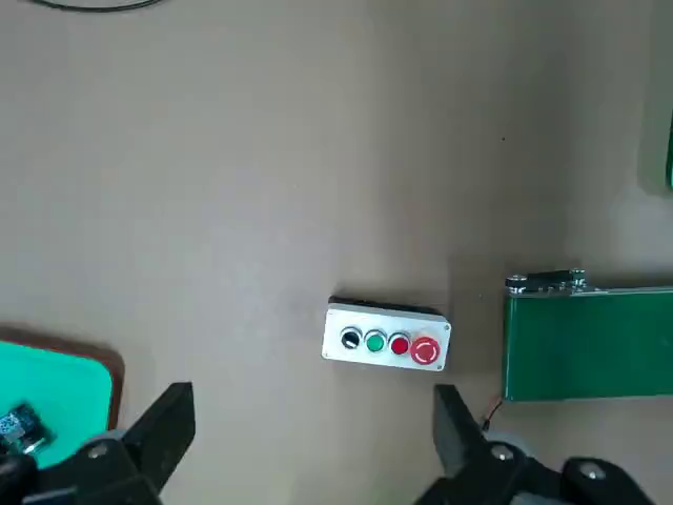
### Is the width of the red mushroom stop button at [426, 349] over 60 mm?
no

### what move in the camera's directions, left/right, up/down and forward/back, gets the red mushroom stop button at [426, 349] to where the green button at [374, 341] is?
left 68 mm, up 10 mm, forward 8 mm

